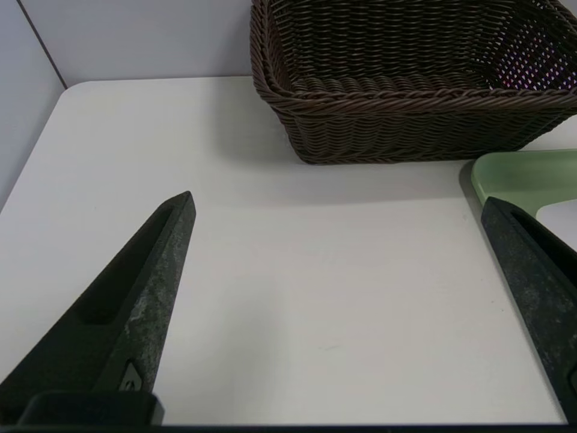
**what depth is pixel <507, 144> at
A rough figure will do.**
Maybe 36 cm.

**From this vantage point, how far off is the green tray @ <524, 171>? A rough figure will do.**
Estimated at 36 cm.

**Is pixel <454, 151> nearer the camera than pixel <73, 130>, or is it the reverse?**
Pixel <454, 151> is the nearer one.

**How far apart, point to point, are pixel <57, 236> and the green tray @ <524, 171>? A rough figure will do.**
43 cm or so.

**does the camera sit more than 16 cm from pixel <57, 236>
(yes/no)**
yes

